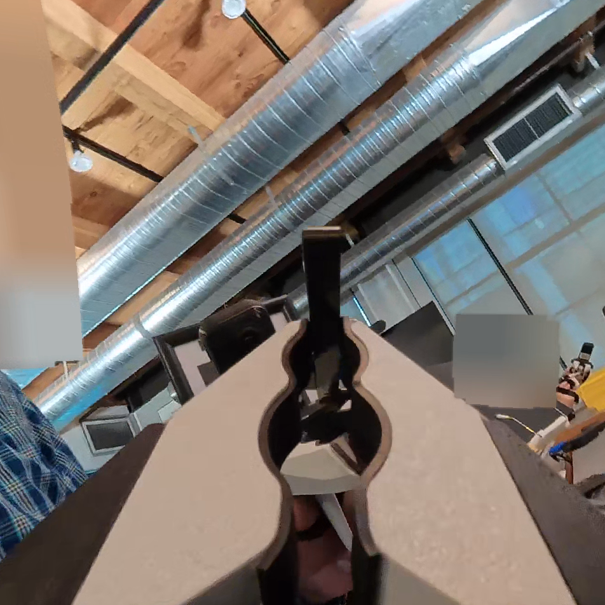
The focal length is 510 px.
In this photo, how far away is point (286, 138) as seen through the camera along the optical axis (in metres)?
3.22

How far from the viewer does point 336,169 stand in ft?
12.08

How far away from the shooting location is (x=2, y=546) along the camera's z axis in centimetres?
26.2

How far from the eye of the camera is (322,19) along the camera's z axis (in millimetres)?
3430

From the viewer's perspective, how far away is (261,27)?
10.448ft

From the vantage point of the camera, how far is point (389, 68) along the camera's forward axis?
3.10m

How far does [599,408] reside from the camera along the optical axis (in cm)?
170.5

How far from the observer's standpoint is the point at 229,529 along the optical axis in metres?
0.07

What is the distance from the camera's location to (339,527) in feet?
0.72
